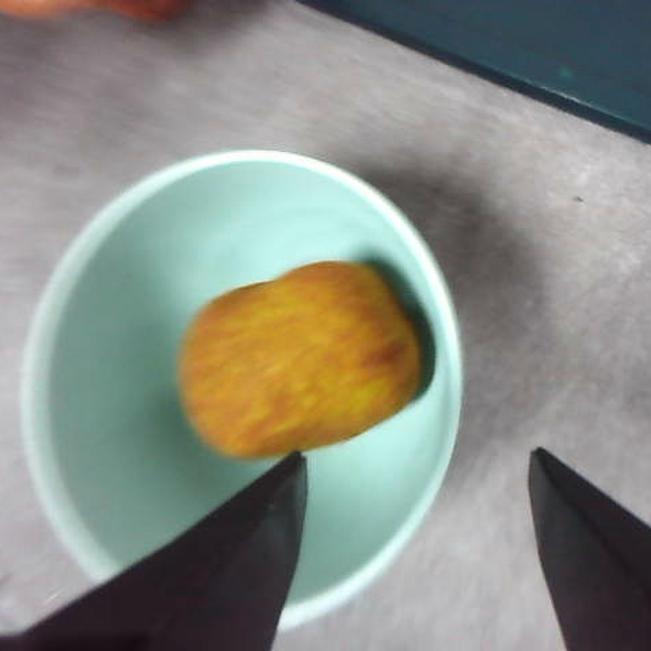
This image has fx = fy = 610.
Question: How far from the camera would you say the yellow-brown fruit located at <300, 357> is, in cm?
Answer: Roughly 16.2cm.

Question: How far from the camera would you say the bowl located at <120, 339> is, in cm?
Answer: Roughly 18.8cm.

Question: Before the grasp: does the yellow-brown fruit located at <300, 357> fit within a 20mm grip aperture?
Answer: No.

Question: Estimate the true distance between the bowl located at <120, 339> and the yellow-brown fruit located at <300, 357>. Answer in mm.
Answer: Roughly 65mm.

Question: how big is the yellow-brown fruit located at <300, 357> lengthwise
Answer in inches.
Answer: Roughly 2.7in.

